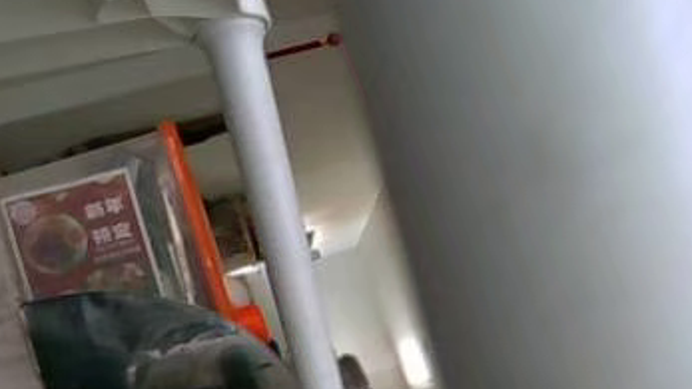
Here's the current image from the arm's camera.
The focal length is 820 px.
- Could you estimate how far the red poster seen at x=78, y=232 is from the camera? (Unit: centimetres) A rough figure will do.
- About 118 centimetres
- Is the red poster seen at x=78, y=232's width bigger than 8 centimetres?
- Yep
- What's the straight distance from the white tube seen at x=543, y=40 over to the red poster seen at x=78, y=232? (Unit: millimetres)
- About 1255 millimetres
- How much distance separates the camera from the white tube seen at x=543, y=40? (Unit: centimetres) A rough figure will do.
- About 7 centimetres
